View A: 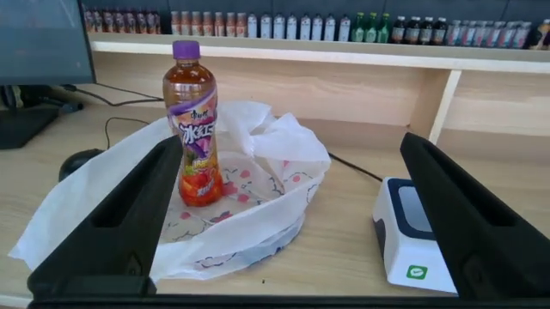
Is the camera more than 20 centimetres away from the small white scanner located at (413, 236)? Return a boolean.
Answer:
true
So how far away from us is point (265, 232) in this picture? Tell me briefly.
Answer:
About 32.6 centimetres.
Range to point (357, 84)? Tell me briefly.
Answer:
Point (357, 84) sits about 62.7 centimetres away.
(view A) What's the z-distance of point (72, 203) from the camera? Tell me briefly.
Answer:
Looks like 29.2 centimetres.
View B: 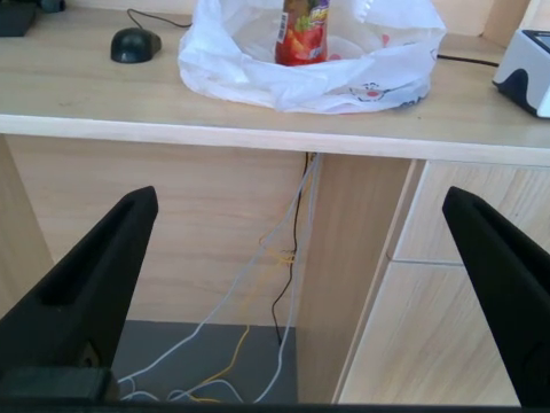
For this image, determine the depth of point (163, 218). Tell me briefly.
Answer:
I'd say 98.2 centimetres.
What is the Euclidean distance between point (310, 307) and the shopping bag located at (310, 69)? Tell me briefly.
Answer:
Approximately 72.3 centimetres.
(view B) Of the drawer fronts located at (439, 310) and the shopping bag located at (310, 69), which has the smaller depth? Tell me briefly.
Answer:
The shopping bag is closer.
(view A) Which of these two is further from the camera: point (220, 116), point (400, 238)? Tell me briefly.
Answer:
Point (220, 116).
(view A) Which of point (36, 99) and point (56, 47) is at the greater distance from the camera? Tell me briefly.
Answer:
Point (36, 99) is further away.
